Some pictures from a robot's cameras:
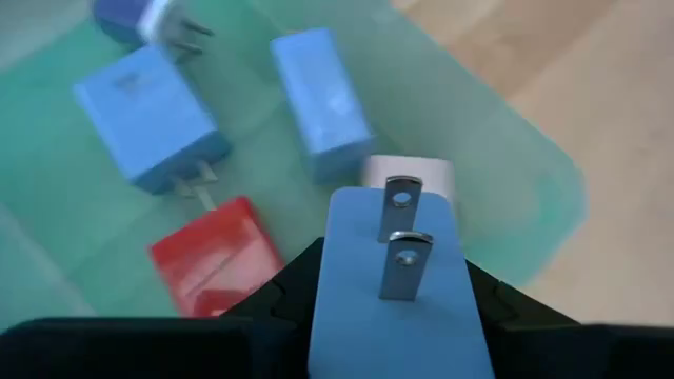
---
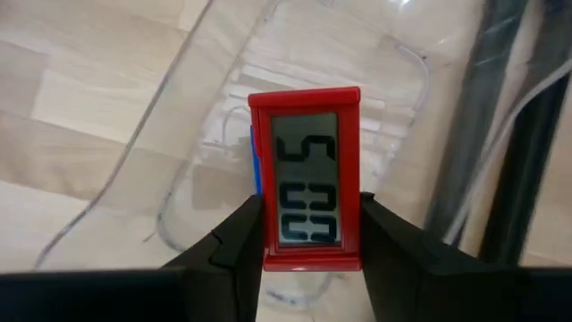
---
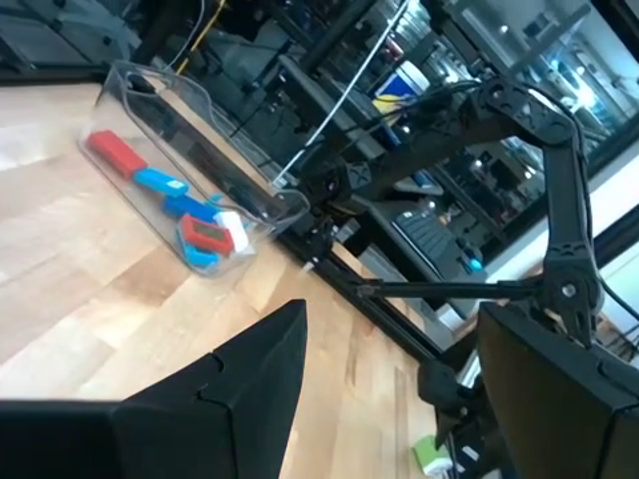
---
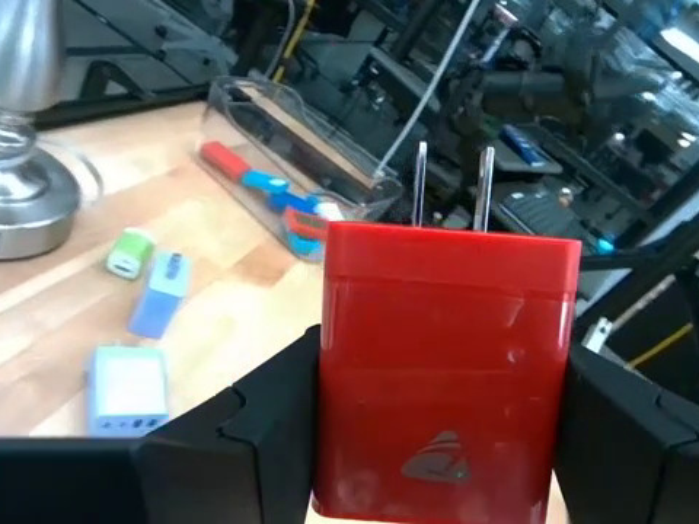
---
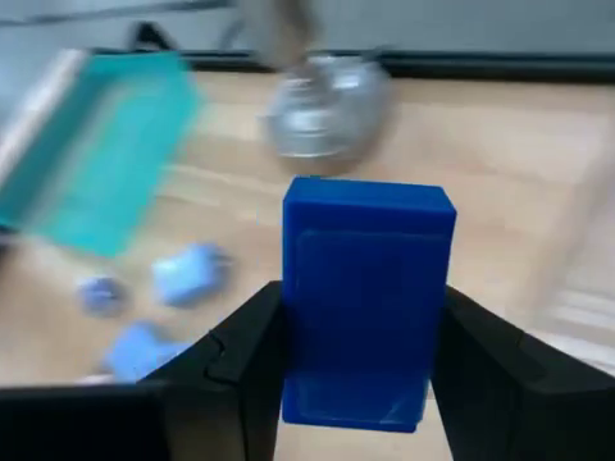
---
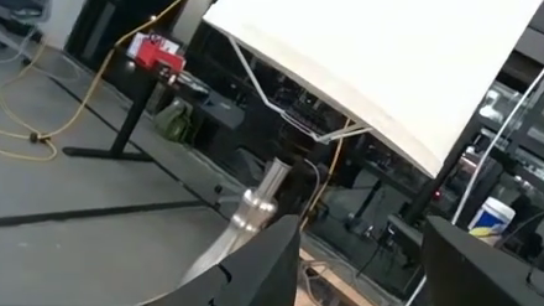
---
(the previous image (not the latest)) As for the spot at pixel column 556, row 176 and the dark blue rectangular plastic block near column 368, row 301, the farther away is the spot at pixel column 556, row 176.
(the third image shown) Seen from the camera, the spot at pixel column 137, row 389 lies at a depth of 354 millimeters.
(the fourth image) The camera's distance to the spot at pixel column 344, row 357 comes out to 83 millimeters.
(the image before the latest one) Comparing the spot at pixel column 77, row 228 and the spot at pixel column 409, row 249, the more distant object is the spot at pixel column 77, row 228.
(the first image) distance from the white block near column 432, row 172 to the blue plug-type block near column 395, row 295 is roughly 97 millimeters
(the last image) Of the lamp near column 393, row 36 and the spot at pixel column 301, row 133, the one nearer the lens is the lamp near column 393, row 36.
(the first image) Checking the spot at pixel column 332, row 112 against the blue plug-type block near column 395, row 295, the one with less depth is the blue plug-type block near column 395, row 295.
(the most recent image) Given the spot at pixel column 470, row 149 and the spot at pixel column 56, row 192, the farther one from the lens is the spot at pixel column 56, row 192.
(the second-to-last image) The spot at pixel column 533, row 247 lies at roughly 308 millimeters from the camera.
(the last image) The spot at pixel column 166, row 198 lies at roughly 2791 millimeters from the camera.
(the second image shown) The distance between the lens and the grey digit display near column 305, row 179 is 94 millimeters.
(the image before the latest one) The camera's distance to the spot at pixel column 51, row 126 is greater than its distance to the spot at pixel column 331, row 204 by 507 millimeters.
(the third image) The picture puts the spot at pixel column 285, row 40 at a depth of 3281 millimeters.
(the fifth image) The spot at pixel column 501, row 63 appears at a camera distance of 378 millimeters.
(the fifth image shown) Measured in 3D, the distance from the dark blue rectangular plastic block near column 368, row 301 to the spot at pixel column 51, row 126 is 644 millimeters.
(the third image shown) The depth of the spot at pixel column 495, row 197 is 3444 millimeters.
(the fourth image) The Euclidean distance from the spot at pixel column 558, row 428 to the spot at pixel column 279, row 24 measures 2372 millimeters.
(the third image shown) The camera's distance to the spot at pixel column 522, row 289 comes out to 658 millimeters.
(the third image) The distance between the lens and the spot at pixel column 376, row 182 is 640 millimeters.
